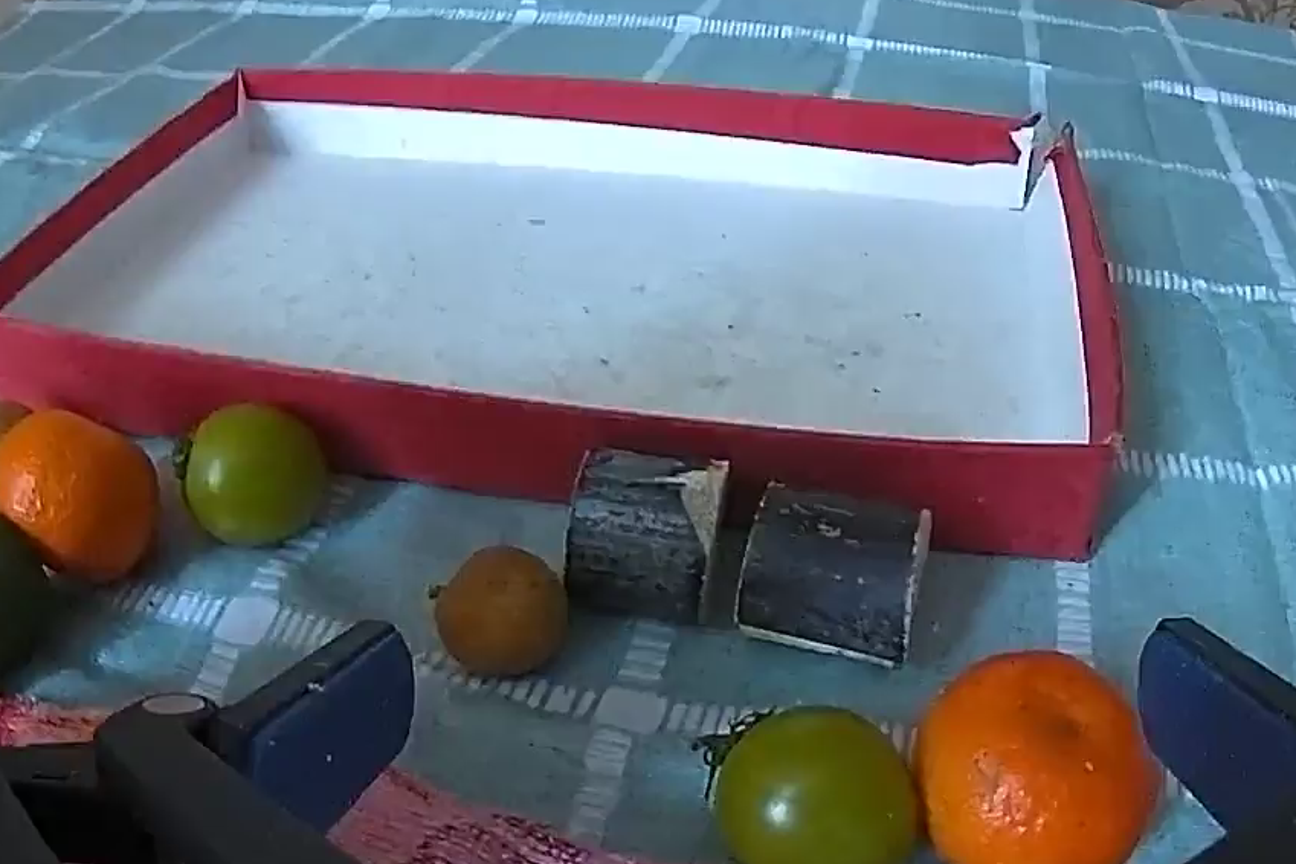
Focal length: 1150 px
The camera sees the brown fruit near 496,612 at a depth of 213 millimeters.
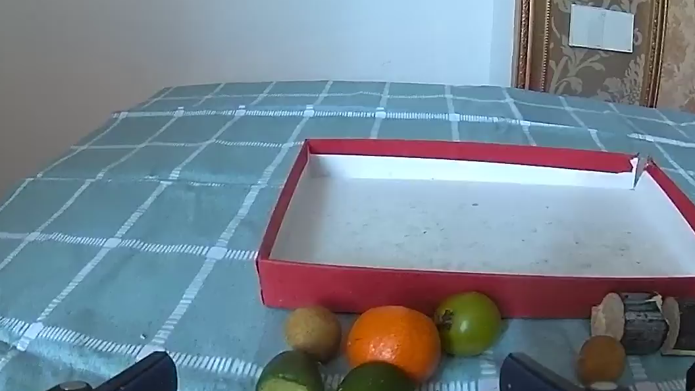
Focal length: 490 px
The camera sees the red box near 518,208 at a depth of 370 millimeters.
